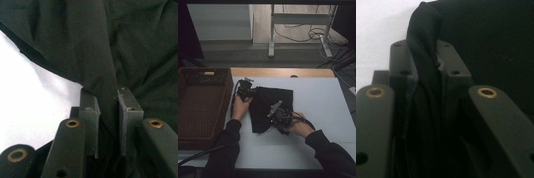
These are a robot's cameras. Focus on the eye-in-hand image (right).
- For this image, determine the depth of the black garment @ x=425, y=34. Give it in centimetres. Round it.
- Depth: 11 cm.
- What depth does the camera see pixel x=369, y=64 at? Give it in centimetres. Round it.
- That's 11 cm.
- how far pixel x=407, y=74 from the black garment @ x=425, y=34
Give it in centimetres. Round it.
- Around 3 cm.
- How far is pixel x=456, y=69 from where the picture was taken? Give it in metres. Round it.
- Somewhere near 0.09 m.
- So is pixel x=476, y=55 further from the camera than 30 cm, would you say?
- Nope
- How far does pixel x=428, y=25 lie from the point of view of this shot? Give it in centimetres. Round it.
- Looks like 11 cm.
